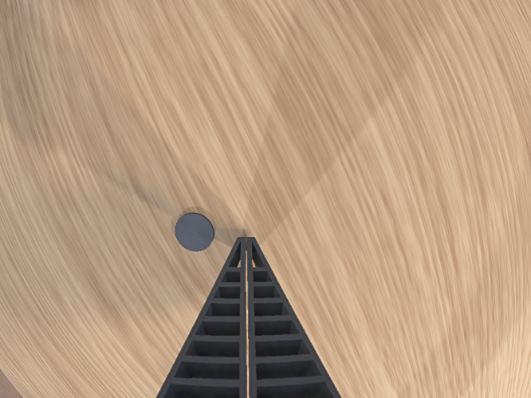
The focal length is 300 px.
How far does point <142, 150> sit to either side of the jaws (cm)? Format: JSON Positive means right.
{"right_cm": -5.9}

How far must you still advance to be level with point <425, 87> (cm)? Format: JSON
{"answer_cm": 3.2}

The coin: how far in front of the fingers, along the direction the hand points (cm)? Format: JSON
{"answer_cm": 0.6}

